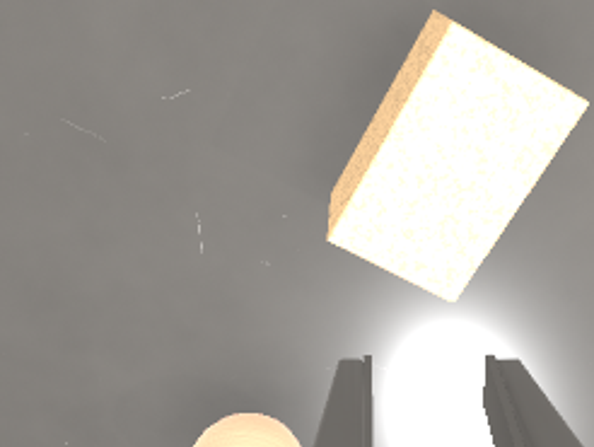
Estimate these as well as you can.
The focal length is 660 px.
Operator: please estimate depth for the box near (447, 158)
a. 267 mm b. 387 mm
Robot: a.
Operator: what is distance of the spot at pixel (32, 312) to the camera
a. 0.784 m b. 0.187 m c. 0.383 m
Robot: c.
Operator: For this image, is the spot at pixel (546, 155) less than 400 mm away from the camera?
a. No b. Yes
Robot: b.
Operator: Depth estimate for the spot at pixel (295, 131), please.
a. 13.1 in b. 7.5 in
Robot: a.
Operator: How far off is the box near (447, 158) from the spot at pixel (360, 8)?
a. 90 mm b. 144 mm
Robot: a.
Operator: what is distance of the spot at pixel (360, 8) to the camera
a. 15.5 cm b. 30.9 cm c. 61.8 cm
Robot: b.
